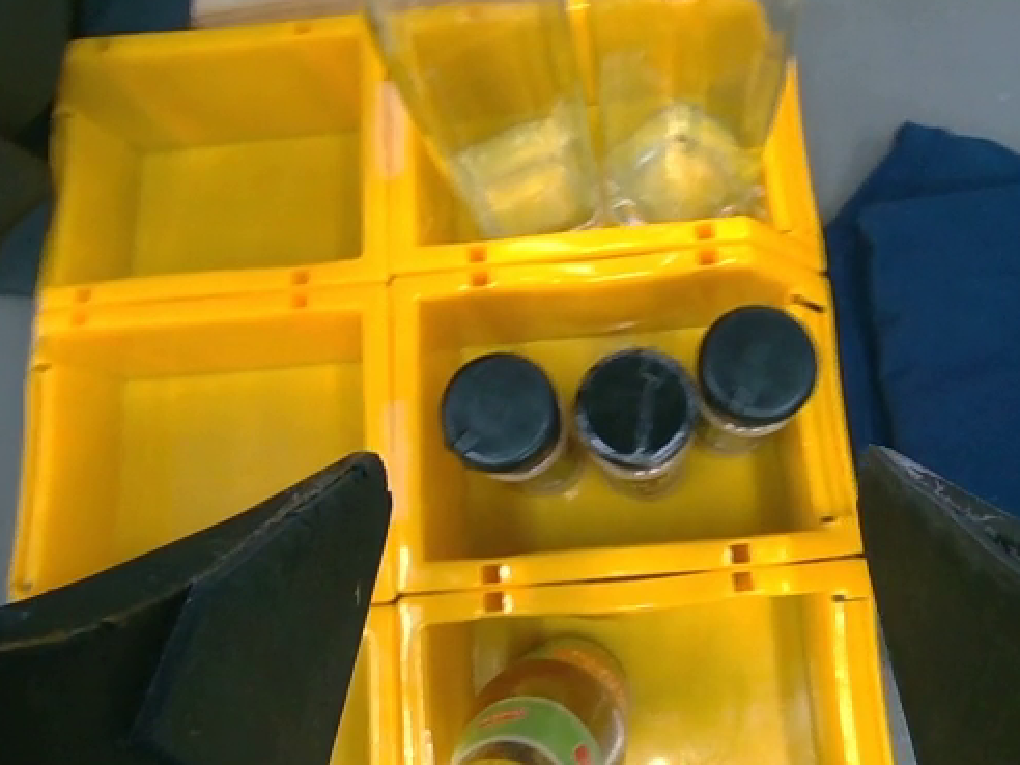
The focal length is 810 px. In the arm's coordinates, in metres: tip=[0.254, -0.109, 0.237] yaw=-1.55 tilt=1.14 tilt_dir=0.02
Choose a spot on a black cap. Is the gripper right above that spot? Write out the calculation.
Black cap: at (757, 353)
Going straight down, the gripper lands at: (630, 537)
Error right in the image ≈ 0.044 m
Error up in the image ≈ 0.053 m
Image right, in the arm's axes = (cos(yaw), sin(yaw)) = (cos(-1.55), sin(-1.55)) = (0.021, -1.000)
Image up, in the arm's axes = (-sin(yaw), cos(yaw)) = (1.000, 0.021)
Move = error right × image right + error up × image up = 0.044 × (0.021, -1.000) + 0.053 × (1.000, 0.021) = (0.054, -0.043) m
Target = tip + move = (0.254, -0.109) + (0.054, -0.043) = (0.308, -0.152) m
Distance to move = √(0.054² + (-0.043)²) = 0.069 m
Lined up (within 0.02 m)? 0.069 ≥ 0.02, so no
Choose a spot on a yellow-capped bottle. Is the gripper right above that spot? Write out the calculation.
Yellow-capped bottle: at (535, 761)
Going straight down, the gripper lands at: (630, 537)
Error right in the image ≈ -0.020 m
Error up in the image ≈ -0.062 m
Image right, in the arm's axes = (cos(yaw), sin(yaw)) = (cos(-1.55), sin(-1.55)) = (0.021, -1.000)
Image up, in the arm's axes = (-sin(yaw), cos(yaw)) = (1.000, 0.021)
Move = error right × image right + error up × image up = -0.020 × (0.021, -1.000) + (-0.062) × (1.000, 0.021) = (-0.062, 0.019) m
Target = tip + move = (0.254, -0.109) + (-0.062, 0.019) = (0.192, -0.090) m
Distance to move = √((-0.062)² + 0.019²) = 0.065 m
Lined up (within 0.02 m)? 0.065 ≥ 0.02, so no
